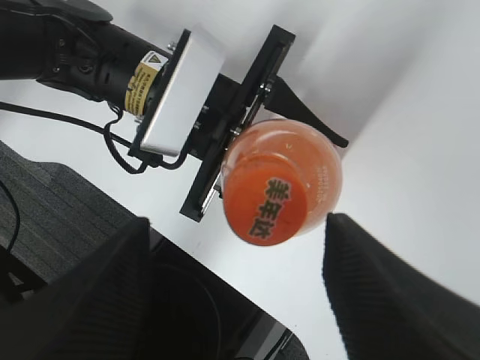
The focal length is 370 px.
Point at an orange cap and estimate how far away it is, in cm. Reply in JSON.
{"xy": [264, 191], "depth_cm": 12.6}
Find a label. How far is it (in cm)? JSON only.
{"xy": [152, 63], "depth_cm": 26.4}
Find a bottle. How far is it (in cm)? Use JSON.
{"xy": [282, 169], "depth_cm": 12.7}
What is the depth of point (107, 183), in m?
0.409
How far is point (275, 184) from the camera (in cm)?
12.6
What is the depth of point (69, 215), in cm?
122.4
